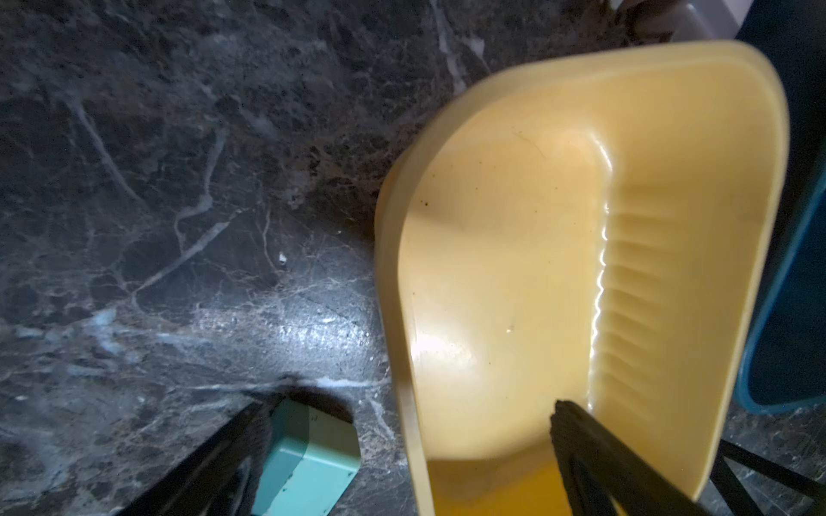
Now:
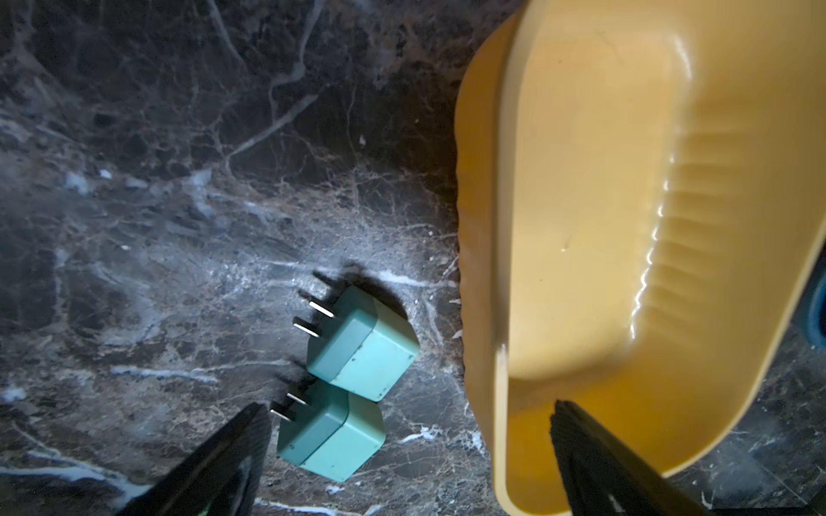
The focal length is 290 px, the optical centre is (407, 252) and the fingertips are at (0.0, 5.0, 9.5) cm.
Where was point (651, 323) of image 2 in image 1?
[608, 389]
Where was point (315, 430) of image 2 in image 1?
out of view
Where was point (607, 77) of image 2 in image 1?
[531, 172]
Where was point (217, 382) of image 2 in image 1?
out of view
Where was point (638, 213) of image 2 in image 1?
[581, 287]
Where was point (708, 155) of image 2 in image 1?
[639, 234]
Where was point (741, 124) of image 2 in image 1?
[663, 210]
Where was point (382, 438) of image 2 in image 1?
out of view
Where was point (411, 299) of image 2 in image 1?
[354, 400]
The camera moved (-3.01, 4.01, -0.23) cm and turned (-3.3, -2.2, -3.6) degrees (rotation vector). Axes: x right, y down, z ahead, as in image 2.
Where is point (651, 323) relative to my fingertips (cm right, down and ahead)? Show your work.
Match in image 1: (608, 389)
Lens distortion: small
Corrected for the turn = (608, 389) rotated by (3.3, 2.2, 3.6) degrees = (611, 385)
Shift in y = 385 − 323 = 62 px
Pixels from centre = 385 − 252 = 133 px
Depth = (focal length × move down − pixels from centre × move ahead) / shift = (290 × 4.01 − 133 × (-0.23)) / 62 = (1162.9 − (-30.59)) / 62 = 1193.49 / 62 = 19.2 cm
Right of the camera ≈ 16.3 cm
Down from the camera ≈ 4.5 cm
From the fingertips = (right, down, depth) − fingertips = (16.3, 4.5, 19.2) − (0.0, 5.0, 9.5) = (16.3, -0.5, 9.7) cm
Between the fingers? no
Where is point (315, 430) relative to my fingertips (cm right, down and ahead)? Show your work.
Match in image 1: out of view, so can't triangulate
Estimated depth ≈ 15.0 cm
Right of the camera ≈ -4.7 cm
Down from the camera ≈ 8.7 cm
From the fingertips = (right, down, depth) − fingertips = (-4.7, 8.7, 15.0) − (0.0, 5.0, 9.5) = (-4.7, 3.7, 5.5) cm
Between the fingers? no
